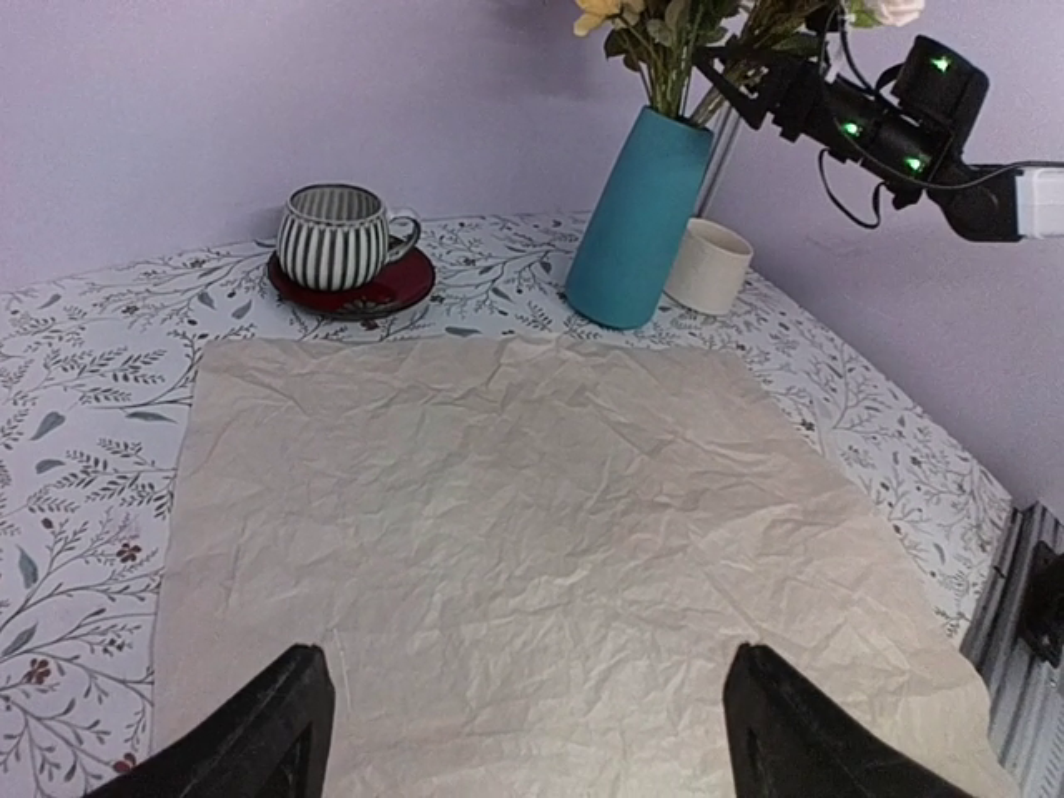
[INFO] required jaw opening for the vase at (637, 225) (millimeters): 83
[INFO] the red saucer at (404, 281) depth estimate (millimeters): 509
